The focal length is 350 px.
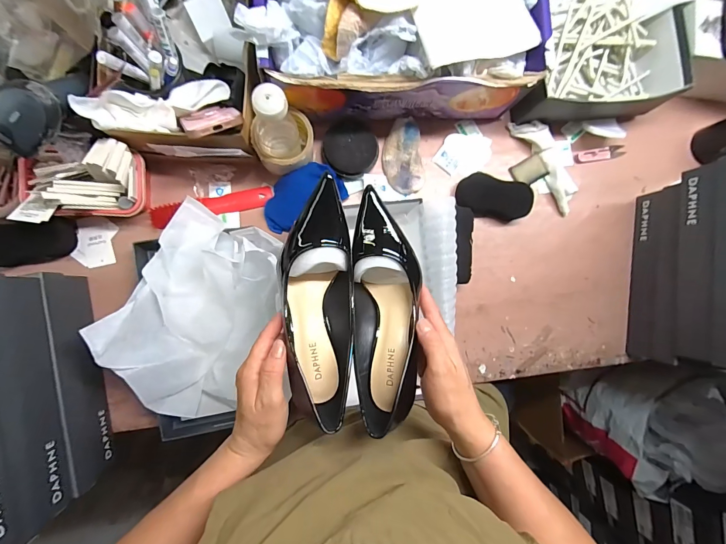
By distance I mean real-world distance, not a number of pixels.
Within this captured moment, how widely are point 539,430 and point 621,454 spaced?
0.27 metres

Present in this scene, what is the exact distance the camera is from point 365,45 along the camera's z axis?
47.5cm

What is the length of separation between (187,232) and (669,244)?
2.500 ft

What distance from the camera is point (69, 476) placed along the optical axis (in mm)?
450

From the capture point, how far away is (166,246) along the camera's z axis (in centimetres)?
52.0

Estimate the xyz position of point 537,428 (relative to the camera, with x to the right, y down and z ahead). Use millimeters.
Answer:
(521, 468, 1046)

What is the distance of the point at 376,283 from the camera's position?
0.40 m

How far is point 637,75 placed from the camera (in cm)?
62.0

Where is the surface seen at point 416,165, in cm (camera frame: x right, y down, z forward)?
(9.0, -18.1, 59.5)

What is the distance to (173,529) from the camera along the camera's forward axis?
30.8 cm

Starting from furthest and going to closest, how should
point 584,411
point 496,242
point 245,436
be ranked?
point 584,411, point 496,242, point 245,436

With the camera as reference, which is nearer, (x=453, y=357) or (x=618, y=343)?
(x=453, y=357)

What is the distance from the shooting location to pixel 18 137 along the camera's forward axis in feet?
1.38

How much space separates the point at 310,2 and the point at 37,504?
66.1 centimetres

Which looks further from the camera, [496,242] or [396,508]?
[496,242]

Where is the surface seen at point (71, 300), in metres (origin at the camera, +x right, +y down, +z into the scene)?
(-0.422, 0.042, 0.507)

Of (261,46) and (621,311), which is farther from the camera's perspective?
(621,311)

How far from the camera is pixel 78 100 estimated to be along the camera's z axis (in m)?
0.43

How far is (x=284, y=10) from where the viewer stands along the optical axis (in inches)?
17.22

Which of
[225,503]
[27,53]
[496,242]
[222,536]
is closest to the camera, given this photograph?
[222,536]

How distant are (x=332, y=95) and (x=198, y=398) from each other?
1.748 ft

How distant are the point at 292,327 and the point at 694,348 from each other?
588mm

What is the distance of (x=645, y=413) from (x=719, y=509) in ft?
0.67
